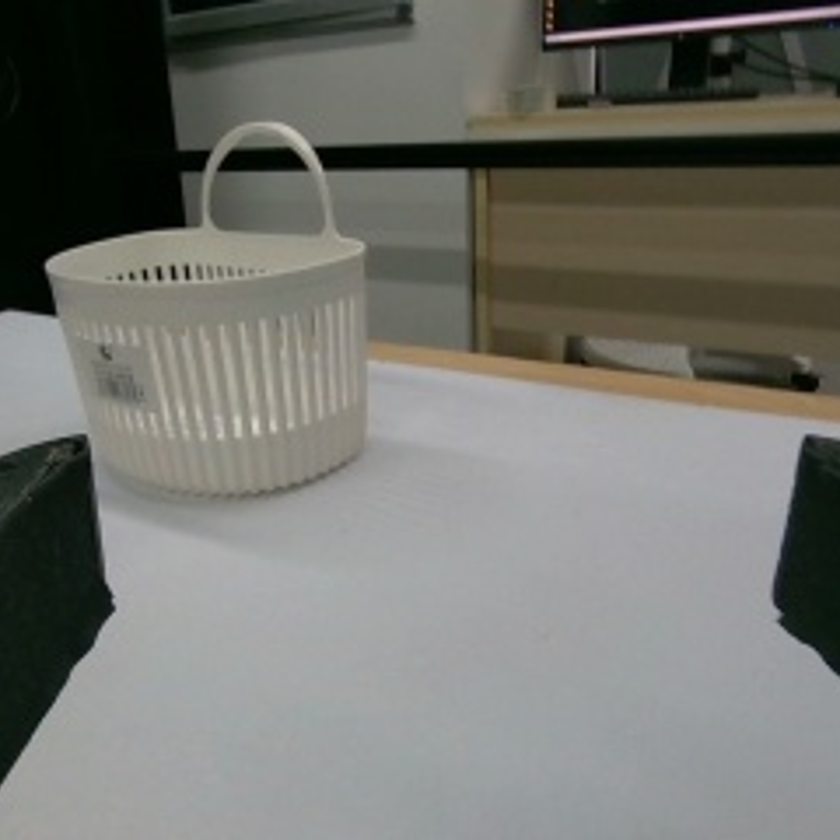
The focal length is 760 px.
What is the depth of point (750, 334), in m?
1.37
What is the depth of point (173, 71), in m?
1.74
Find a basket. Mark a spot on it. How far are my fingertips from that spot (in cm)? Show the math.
Where the fingertips would meet: at (429, 463), depth: about 11.2 cm
Basket: at (215, 316), depth: about 31.3 cm
Forward = object depth - fingertip depth = 31.3 - 11.2 = 20.1 cm
Right of the fingertips: about -7.2 cm
Down from the fingertips: about -4.9 cm
Straight-line distance = sqrt(forward^2 + right^2 + down^2) = sqrt(20.1^2 + (-7.2)^2 + (-4.9)^2) = 21.9 cm
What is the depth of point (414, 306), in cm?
164.7
